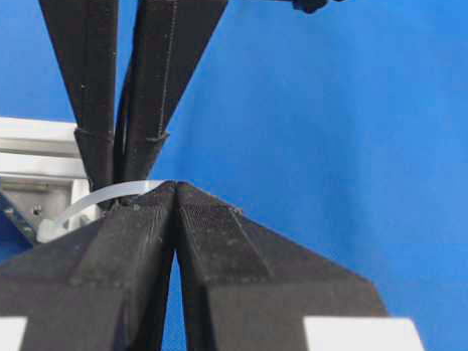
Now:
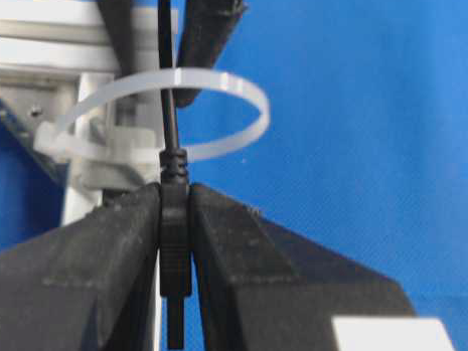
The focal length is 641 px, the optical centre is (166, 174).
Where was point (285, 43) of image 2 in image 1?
[237, 151]
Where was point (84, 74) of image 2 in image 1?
[75, 181]
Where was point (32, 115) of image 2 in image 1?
[34, 213]
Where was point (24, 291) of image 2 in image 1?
on the gripper
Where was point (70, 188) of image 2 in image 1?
hidden
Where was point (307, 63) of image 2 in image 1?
[255, 167]
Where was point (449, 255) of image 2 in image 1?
hidden
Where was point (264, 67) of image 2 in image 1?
[220, 170]
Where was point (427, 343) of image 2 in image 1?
on the gripper
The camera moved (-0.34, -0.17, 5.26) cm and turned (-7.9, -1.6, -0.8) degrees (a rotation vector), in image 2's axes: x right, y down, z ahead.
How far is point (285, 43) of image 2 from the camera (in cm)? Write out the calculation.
In image 1: (237, 151)
Lens distortion: small
With the camera's turn undone = (237, 151) rotated by (7.9, 1.6, 0.8) degrees = (257, 62)
Disparity in x = 257 − 285 = -28 px
Pixels from centre = 257 − 166 = 91 px
Depth = (focal length × move right − pixels from centre × move ahead) / disparity = (641 × (-0.34) − 91 × 5.26) / (-28) = (-217.94 − 478.66) / (-28) = -696.6 / (-28) = 24.9 cm
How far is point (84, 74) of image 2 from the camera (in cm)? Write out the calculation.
In image 1: (75, 181)
Lens distortion: small
With the camera's turn undone = (75, 181) rotated by (7.9, 1.6, 0.8) degrees = (93, 91)
Disparity in y = 91 − 74 = 17 px
Pixels from centre = 91 − 174 = -83 px
Depth = (focal length × move down − pixels from centre × move ahead) / disparity = (641 × (-0.17) − (-83) × 5.26) / 17 = (-108.97 − (-436.58)) / 17 = 327.61 / 17 = 19.3 cm
